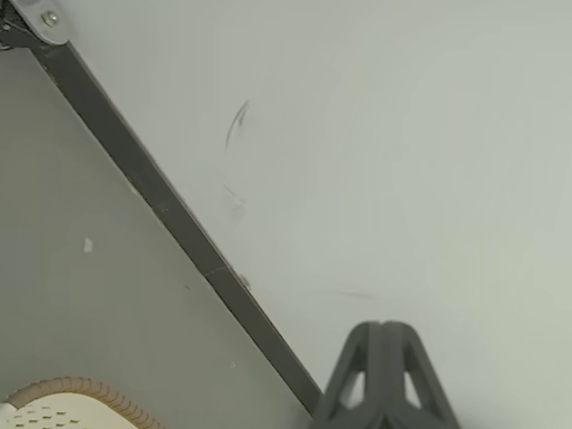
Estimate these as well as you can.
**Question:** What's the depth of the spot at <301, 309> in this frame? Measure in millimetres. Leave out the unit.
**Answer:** 762

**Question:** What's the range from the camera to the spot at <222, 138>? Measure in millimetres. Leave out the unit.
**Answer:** 650

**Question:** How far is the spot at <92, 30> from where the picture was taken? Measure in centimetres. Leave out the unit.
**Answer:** 63.0

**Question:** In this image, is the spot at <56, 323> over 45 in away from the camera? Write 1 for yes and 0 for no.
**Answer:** 0

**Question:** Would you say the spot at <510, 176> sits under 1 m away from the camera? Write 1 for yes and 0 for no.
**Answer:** 1

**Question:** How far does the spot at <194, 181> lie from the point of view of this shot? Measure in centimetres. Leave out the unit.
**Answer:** 69.9

